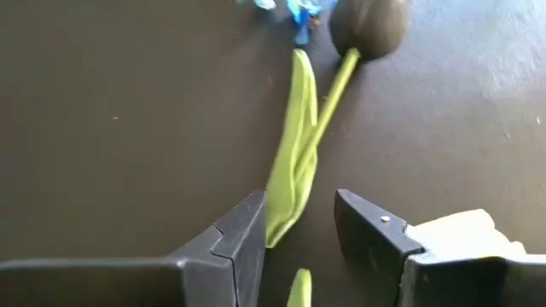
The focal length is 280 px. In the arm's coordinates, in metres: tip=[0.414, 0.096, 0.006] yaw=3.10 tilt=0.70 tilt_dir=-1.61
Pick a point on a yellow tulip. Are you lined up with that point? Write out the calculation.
Yellow tulip: pixel (465, 234)
Spot straight below the gripper: (303, 202)
Gap right in the picture ~ 0.069 m
Gap up in the picture ~ -0.012 m
Picture right, in the arm's axes = (cos(yaw), sin(yaw)) = (cos(3.10), sin(3.10)) = (-0.999, 0.042)
Picture up, in the arm's axes = (-sin(yaw), cos(yaw)) = (-0.042, -0.999)
Move = gap right * picture right + gap up * picture up = 0.069 * (-0.999, 0.042) + (-0.012) * (-0.042, -0.999) = (-0.068, 0.015) m
Target = tip + move = (0.414, 0.096) + (-0.068, 0.015) = (0.346, 0.111) m
Length of the move = sqrt((-0.068)**2 + 0.015**2) = 0.070 m
Lined up (within 0.02 m)? 0.070 >= 0.02, so no
